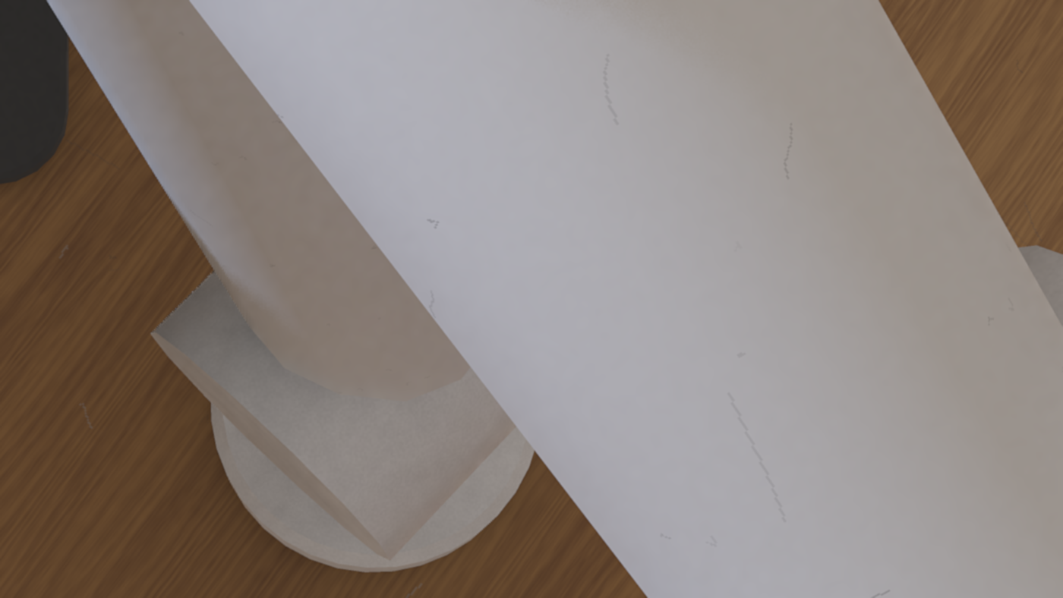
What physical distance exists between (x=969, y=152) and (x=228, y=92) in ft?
1.549

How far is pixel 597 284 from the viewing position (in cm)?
21.5

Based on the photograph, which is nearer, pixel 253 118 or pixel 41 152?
pixel 253 118

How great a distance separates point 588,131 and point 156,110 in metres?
0.150

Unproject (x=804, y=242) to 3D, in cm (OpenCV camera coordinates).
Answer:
(2.9, -0.6, 21.7)

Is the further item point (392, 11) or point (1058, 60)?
point (1058, 60)

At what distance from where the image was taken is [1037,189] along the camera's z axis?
29.50 inches

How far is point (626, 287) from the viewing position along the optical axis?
0.215m

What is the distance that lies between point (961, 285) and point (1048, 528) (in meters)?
0.033

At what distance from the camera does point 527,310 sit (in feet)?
0.722

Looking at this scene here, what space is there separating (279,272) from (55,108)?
0.333 metres

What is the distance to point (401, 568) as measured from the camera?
692 millimetres

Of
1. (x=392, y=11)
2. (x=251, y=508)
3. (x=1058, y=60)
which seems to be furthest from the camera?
(x=1058, y=60)

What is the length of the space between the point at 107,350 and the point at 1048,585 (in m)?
0.504

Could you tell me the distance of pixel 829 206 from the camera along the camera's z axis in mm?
218

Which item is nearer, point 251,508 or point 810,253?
point 810,253

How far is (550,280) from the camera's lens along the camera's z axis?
0.216 meters

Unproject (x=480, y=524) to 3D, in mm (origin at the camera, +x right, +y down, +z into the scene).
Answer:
(-17, 74, 675)

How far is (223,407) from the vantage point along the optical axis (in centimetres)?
53.1

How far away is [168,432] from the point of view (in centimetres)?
70.3

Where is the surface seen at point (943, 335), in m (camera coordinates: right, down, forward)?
(0.046, 0.004, 0.229)

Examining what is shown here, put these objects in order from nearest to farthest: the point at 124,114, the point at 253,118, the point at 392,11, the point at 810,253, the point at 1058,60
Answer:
the point at 392,11 → the point at 810,253 → the point at 253,118 → the point at 124,114 → the point at 1058,60
